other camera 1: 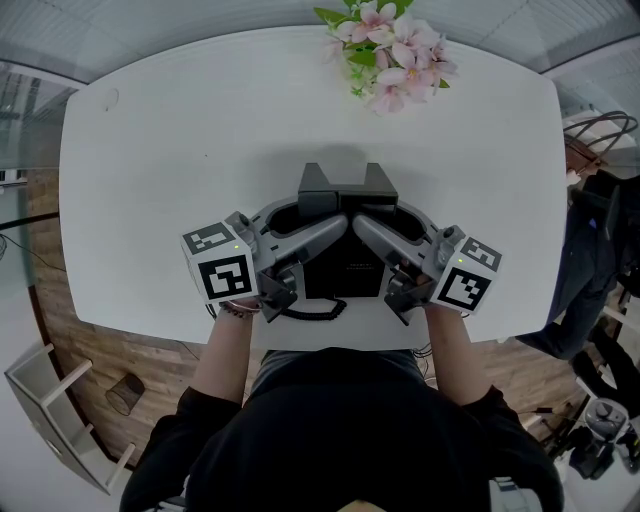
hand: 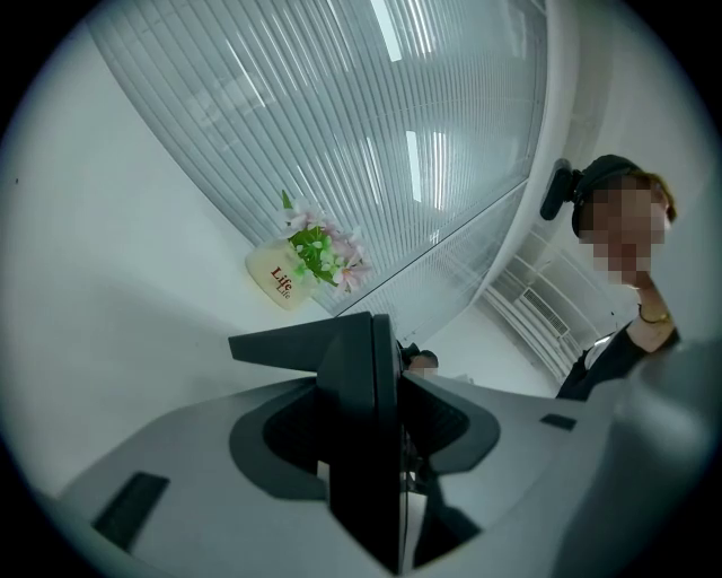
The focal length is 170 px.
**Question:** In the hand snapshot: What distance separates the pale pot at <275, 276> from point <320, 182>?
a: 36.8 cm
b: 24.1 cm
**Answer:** b

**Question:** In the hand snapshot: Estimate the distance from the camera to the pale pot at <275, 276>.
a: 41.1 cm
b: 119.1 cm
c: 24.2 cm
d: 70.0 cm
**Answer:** c

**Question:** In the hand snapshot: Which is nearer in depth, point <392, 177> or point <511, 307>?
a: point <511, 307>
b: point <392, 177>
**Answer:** b

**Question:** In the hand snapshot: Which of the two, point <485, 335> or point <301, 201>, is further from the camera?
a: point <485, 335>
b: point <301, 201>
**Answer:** a

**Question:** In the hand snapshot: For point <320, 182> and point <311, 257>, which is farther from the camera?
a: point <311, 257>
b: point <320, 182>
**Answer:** b

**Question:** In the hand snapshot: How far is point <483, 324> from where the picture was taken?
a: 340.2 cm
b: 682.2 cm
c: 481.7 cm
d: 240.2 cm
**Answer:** d

